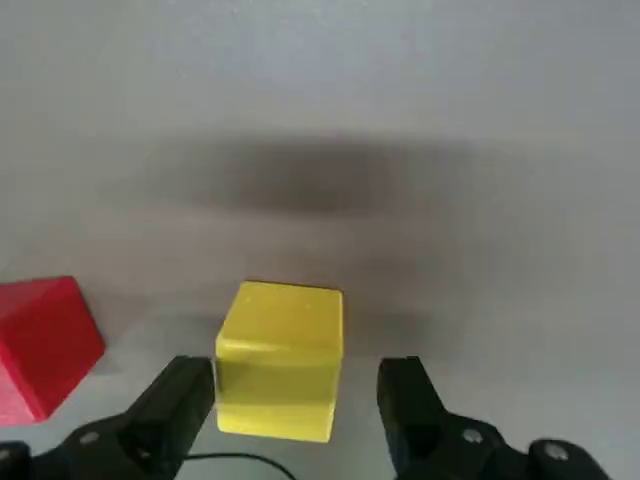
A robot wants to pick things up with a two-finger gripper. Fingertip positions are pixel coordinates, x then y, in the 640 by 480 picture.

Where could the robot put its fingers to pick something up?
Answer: [[210, 341], [360, 354]]

